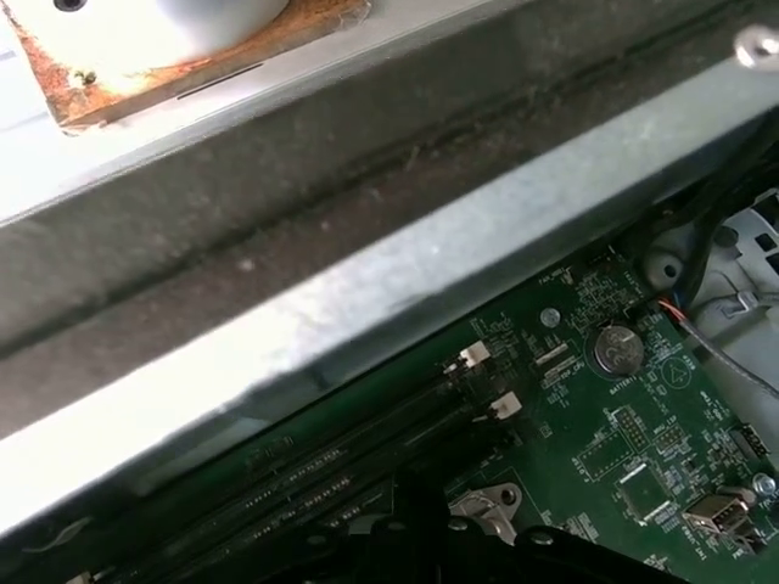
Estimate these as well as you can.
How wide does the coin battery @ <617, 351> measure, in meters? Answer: 0.019 m
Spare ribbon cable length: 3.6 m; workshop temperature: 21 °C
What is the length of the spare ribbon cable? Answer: 3.6 m
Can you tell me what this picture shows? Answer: It shows a green circuit board with a round coin battery and long dark slots, partly hidden behind a wide metal bar, with a copper-coloured block at the top left.
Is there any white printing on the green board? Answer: Yes, there are white markings.
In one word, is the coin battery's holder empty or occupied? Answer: Occupied
